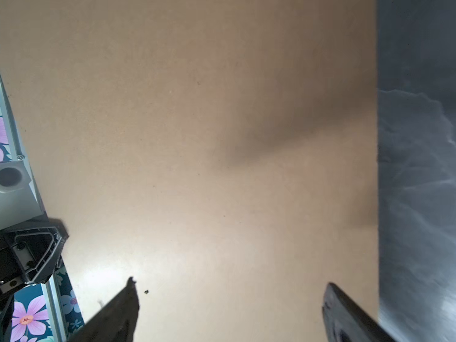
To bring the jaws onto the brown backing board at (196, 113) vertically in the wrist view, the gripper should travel 6.3 centimetres up.
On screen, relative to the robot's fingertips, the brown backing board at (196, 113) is higher.
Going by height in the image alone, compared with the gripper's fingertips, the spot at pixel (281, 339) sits lower.
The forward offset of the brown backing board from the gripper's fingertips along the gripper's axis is 7.1 centimetres.
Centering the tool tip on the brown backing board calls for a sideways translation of 1.8 centimetres to the left.
